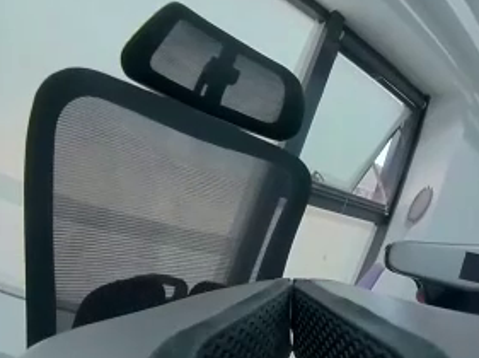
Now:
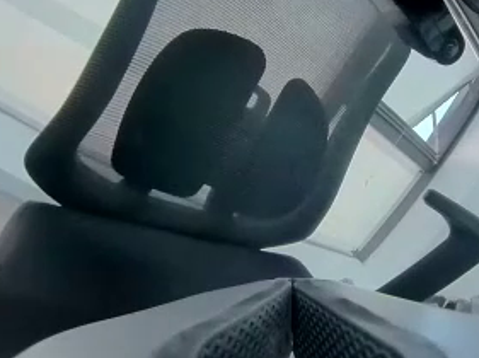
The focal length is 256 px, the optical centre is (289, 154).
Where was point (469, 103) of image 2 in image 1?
[404, 147]
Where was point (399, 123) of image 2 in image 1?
[338, 194]
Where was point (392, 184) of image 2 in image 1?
[351, 246]
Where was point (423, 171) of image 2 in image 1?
[377, 224]
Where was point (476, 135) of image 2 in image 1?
[417, 177]
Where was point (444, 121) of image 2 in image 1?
[385, 170]
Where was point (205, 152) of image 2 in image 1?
out of view
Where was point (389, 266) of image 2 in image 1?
hidden
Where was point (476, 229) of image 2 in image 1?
out of view
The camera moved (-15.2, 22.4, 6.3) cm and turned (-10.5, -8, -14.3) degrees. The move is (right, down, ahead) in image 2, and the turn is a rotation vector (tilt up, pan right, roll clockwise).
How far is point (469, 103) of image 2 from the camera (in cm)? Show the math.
Match in image 1: (404, 147)
Lens distortion: too large to triangulate
Estimated depth ~ 146.9 cm
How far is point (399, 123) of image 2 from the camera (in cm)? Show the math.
Match in image 1: (338, 194)
Lens distortion: too large to triangulate
Estimated depth ~ 132.6 cm
